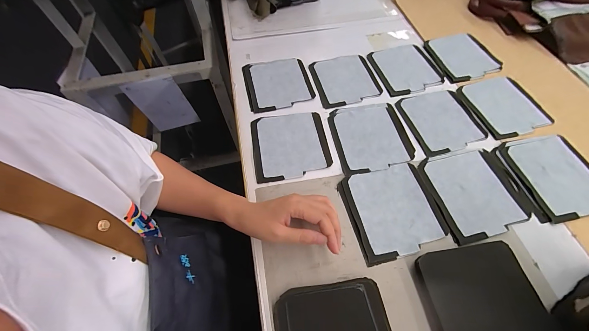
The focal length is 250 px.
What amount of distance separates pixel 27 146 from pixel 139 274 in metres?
0.148

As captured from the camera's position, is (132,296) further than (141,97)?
No

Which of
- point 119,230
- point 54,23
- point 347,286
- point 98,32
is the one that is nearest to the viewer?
point 119,230

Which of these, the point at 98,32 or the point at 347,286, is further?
the point at 98,32

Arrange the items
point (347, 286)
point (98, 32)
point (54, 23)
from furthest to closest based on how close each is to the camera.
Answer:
point (98, 32) → point (54, 23) → point (347, 286)

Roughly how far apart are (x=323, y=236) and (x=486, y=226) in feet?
0.822

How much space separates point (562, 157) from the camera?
408 mm

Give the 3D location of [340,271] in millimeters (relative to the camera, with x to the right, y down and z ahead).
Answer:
(63, 145, 341)

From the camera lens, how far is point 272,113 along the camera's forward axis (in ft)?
1.575

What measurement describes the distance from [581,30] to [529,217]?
48.6 cm

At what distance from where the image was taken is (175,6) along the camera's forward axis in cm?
127.5

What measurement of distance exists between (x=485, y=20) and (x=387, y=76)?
0.327 m

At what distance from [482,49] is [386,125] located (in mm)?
322

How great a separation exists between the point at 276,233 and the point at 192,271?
0.124m

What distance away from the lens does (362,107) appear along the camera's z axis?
0.484 m

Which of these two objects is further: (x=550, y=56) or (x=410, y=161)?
(x=550, y=56)

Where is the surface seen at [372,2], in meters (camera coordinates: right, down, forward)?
(0.212, -0.443, 0.676)

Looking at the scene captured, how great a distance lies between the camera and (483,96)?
19.50 inches

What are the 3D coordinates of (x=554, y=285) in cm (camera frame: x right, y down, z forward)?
(34.2, 15.8, 32.8)

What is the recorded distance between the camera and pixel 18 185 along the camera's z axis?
0.592 ft

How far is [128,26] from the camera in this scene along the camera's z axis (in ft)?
2.396

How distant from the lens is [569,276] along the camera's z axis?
1.092 feet

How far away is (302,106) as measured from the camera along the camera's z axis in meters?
0.489
